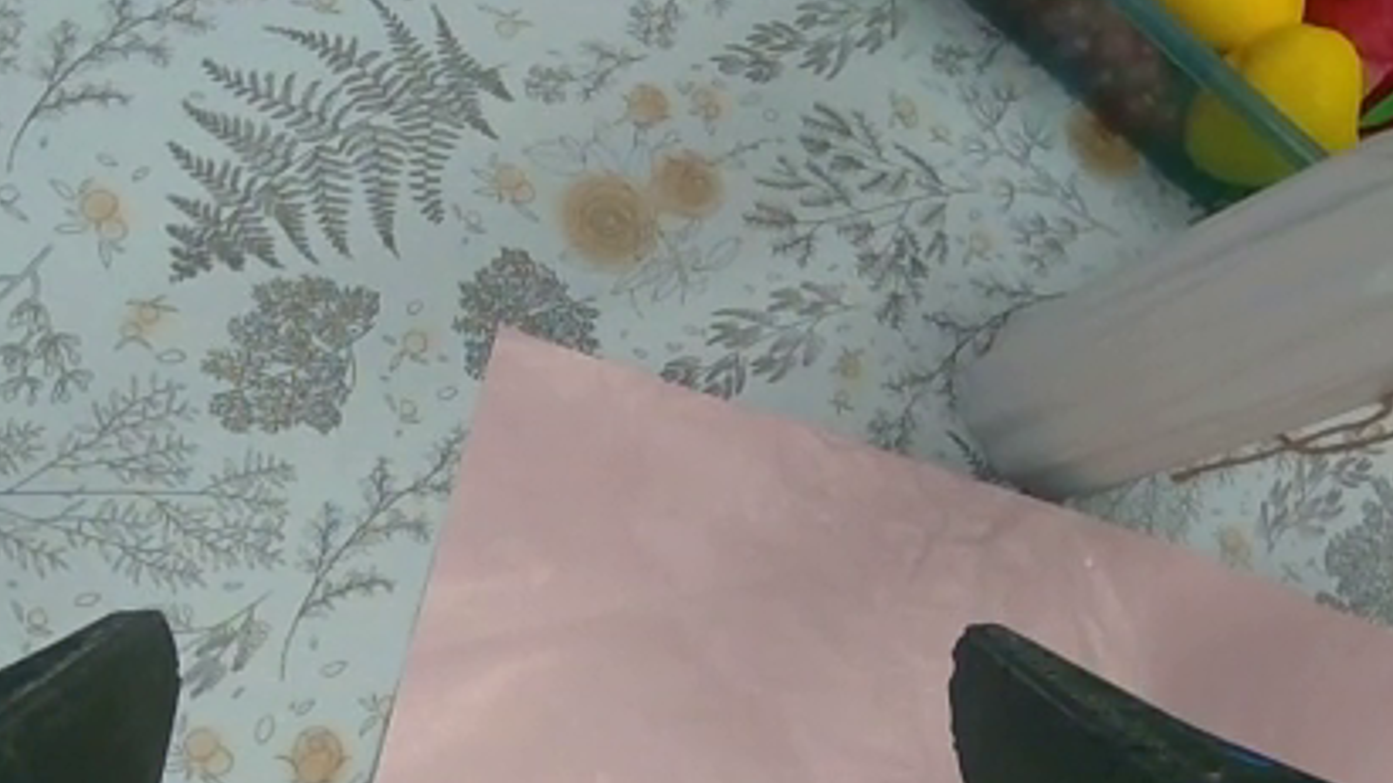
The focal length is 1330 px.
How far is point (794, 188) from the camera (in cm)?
56.8
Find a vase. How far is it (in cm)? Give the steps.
Location: (1316, 303)
Opposite edges: (1255, 194), (1347, 413)
Apparent size = √((1347 - 1255)² + (413 - 194)²) = 238 px
Physical size ≈ 7.7 cm
Depth = focal length · physical size / apparent size = 1330 · 7.7 / 238 = 43.0 cm
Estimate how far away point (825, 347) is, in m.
0.555
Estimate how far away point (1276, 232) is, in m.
0.417
